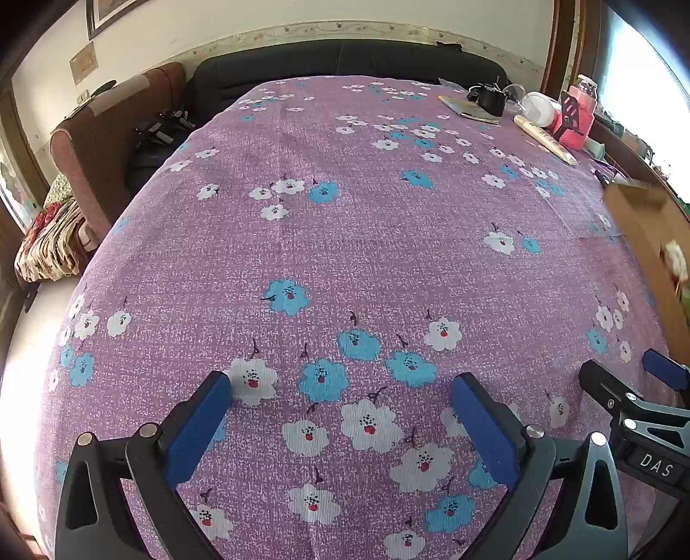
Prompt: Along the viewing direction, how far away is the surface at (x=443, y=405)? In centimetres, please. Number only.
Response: 10.7

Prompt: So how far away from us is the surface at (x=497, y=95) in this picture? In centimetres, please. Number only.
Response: 33.5

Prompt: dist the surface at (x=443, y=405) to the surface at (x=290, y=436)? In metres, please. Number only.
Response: 0.069

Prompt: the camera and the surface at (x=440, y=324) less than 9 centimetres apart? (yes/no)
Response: no

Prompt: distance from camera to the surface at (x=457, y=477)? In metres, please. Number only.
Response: 0.087

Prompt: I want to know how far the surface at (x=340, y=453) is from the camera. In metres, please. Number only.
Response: 0.096

